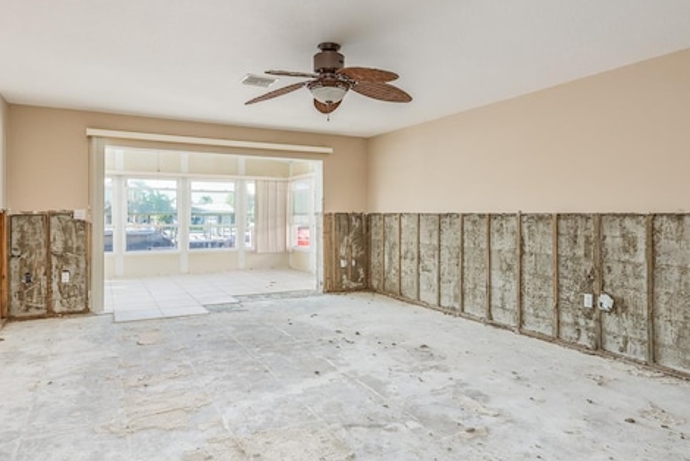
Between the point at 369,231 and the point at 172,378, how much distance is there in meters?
5.04

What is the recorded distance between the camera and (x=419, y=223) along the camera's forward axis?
7.06 m

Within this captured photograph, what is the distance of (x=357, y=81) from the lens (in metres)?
3.58

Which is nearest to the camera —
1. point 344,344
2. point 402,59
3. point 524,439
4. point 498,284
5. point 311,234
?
point 524,439

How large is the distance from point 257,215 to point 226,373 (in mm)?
7917

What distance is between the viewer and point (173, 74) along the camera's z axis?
4499 mm

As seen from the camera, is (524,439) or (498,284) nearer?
(524,439)

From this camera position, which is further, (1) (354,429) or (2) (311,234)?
(2) (311,234)

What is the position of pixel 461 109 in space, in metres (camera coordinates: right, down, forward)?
(1.56, -1.63, 6.11)

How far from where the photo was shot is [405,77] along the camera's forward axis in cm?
463

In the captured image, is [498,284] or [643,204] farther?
[498,284]

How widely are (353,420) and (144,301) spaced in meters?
5.33

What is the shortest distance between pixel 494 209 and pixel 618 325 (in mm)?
1937

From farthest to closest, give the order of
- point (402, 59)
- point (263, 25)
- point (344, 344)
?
point (344, 344) → point (402, 59) → point (263, 25)

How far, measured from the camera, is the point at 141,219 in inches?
411

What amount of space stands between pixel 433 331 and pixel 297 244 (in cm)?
678

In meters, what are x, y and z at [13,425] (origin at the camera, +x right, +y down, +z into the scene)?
(-2.16, 1.26, 2.96)

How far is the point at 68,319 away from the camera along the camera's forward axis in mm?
5894

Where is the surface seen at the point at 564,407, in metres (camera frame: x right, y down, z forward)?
(1.56, 1.26, 3.34)

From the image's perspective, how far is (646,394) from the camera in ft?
11.8

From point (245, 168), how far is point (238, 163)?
0.74ft

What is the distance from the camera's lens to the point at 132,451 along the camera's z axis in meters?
2.65

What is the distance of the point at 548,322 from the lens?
16.9 ft
